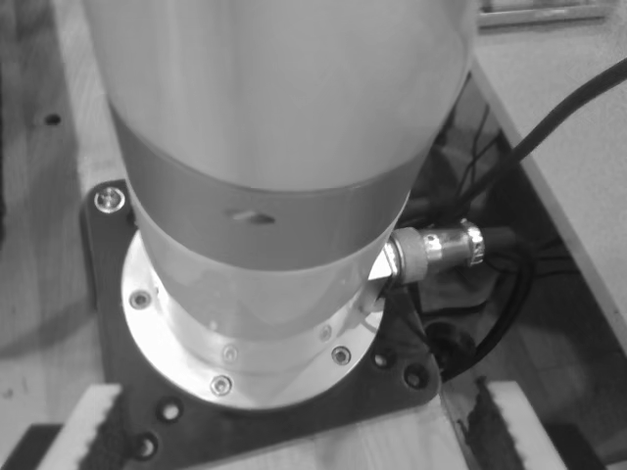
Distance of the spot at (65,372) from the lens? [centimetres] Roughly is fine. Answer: 27 cm
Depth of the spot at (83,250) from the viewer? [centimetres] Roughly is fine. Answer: 30 cm
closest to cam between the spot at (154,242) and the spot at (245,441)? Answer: the spot at (154,242)
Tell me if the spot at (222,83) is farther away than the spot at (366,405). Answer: no
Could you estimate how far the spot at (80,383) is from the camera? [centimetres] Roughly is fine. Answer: 26 cm
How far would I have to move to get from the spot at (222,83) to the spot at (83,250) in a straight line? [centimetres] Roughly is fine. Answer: 21 cm
